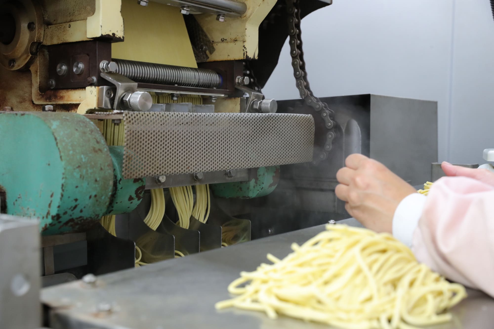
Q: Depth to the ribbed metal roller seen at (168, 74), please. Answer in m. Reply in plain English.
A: Along the camera's viewing axis, the ribbed metal roller seen at (168, 74) is 1.55 m out.
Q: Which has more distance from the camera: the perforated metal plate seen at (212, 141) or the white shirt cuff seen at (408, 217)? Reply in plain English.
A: As for the white shirt cuff seen at (408, 217) and the perforated metal plate seen at (212, 141), the farther away is the perforated metal plate.
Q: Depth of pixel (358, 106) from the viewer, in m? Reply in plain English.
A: The z-distance from the camera to pixel (358, 106) is 1.66 m.
